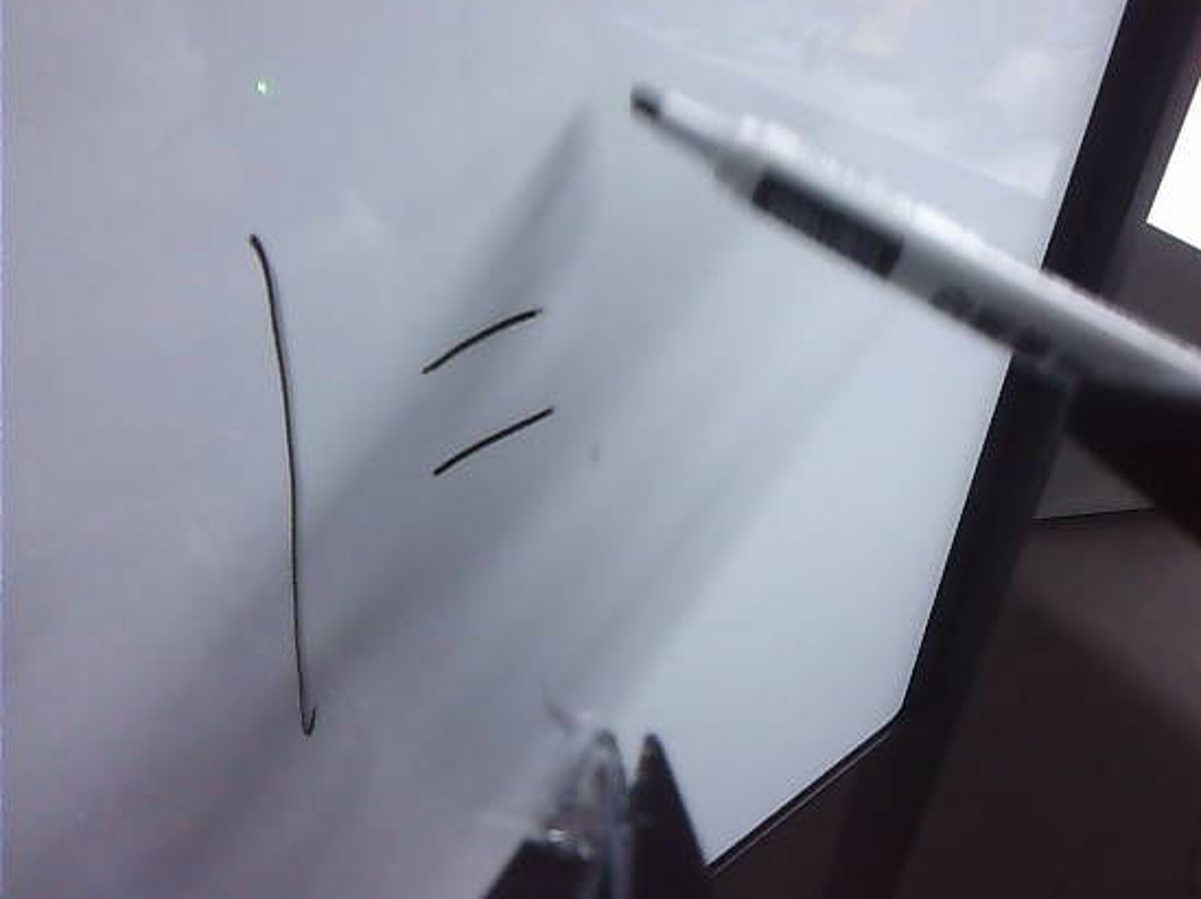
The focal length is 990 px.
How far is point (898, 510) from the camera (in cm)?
39.6
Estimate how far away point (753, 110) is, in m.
0.227
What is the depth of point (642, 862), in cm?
7.9
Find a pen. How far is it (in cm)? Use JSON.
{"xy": [898, 237], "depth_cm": 16.6}
